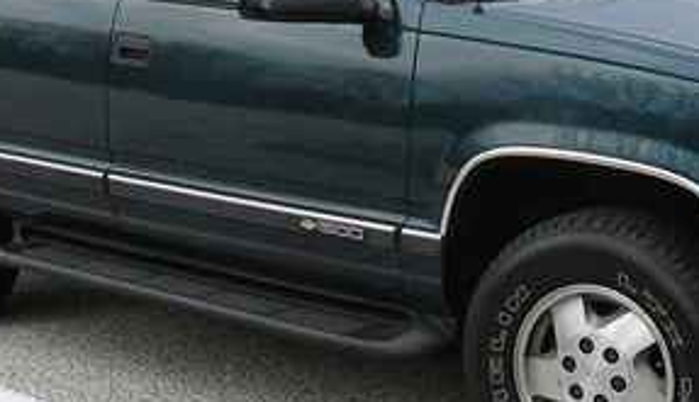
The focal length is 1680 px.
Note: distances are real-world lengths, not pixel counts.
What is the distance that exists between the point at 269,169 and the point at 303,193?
15 cm

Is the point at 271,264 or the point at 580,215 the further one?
the point at 271,264

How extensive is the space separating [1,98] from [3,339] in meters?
0.93

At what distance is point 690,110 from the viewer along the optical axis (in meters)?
3.98

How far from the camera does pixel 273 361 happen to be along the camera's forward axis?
5807 mm

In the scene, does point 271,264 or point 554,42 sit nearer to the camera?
point 554,42

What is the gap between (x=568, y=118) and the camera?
13.8 feet

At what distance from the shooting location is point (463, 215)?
458 cm

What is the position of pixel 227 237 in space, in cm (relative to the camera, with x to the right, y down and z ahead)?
(-37, 11, 516)

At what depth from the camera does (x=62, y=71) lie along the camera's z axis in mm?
5545

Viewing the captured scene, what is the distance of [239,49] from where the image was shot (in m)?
4.98

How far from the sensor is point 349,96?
4.70m

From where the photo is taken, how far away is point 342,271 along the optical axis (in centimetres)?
487

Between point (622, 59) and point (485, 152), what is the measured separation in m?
0.46

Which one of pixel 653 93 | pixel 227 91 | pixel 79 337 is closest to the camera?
pixel 653 93

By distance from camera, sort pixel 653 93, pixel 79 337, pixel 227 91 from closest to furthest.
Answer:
pixel 653 93, pixel 227 91, pixel 79 337

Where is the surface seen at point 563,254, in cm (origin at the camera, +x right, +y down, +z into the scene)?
(55, 14, 427)

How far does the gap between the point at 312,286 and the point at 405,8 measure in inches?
37.1

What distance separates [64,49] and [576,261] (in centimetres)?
206

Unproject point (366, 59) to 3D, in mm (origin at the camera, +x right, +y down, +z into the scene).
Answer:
(47, -392, 4668)

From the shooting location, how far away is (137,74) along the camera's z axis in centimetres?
529

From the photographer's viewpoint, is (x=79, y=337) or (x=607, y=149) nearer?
(x=607, y=149)

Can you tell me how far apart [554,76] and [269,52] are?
1.00m
